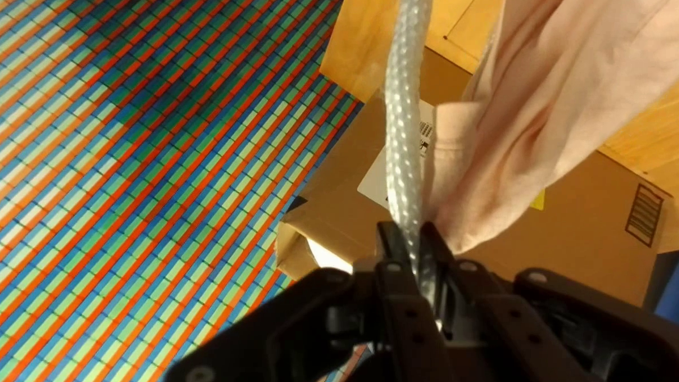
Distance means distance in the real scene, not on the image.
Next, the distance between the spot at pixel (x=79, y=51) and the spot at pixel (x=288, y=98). 45.5 centimetres
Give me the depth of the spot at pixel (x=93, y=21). 90.5 centimetres
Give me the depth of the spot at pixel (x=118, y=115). 87.2 centimetres
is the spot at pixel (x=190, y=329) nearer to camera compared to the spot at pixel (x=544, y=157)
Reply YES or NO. NO
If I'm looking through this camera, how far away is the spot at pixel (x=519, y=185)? 18.5 centimetres
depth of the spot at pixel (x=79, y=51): 88.2 centimetres
